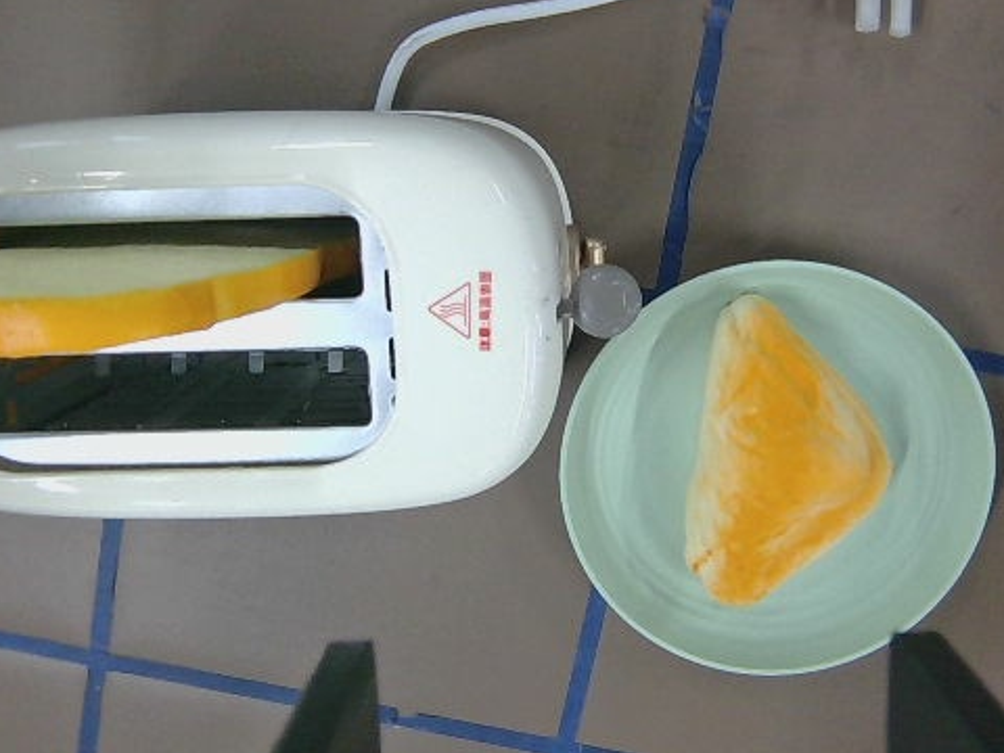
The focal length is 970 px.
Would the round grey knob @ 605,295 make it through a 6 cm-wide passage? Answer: Yes.
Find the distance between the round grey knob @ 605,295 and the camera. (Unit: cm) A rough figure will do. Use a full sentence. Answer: Relative to the camera, the round grey knob @ 605,295 sits at a depth of 31 cm.
